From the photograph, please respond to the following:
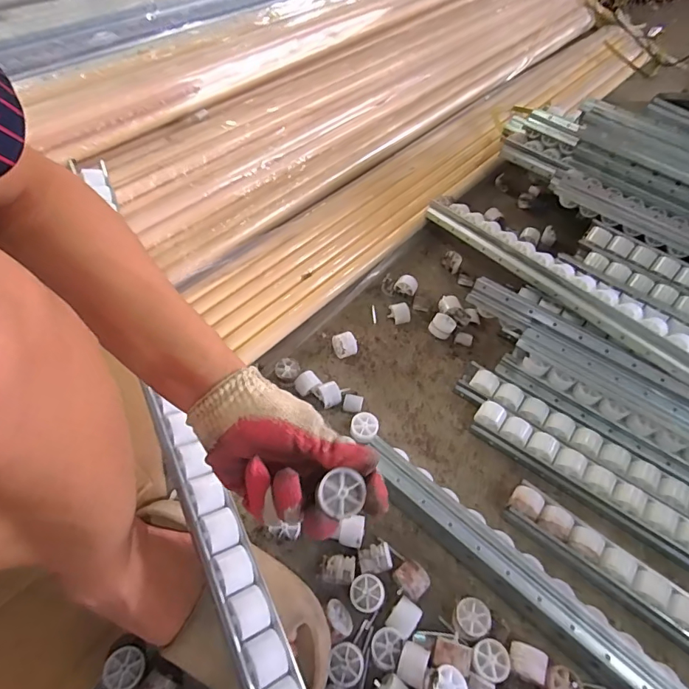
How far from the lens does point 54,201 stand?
0.32 meters

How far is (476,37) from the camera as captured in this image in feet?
3.92

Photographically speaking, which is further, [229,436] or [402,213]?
[402,213]

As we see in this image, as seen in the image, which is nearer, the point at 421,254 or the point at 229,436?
the point at 229,436

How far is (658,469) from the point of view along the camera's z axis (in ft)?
1.82

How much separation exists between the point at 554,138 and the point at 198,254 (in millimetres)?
664

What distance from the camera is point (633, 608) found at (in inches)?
19.24

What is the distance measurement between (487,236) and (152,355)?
1.958ft

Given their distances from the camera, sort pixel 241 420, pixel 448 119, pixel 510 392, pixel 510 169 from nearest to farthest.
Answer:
pixel 241 420 → pixel 510 392 → pixel 510 169 → pixel 448 119

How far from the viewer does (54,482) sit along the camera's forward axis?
0.20 meters

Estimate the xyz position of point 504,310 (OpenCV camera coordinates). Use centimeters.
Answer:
(23.2, -4.8, 65.3)

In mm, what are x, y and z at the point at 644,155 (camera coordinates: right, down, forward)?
(482, -304, 727)

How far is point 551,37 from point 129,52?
1.20 meters

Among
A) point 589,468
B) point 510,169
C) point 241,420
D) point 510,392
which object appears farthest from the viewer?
point 510,169

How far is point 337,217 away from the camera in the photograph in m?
0.83

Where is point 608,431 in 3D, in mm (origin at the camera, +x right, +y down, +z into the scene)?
(339, 111, 580)

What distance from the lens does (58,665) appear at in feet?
1.41

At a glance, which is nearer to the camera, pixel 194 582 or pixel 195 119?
pixel 194 582

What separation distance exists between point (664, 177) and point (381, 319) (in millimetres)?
498

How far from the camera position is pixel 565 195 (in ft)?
2.51

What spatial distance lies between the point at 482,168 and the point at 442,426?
61.1 cm

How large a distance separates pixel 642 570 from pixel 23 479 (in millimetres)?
569

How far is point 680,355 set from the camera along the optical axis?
56.8 cm
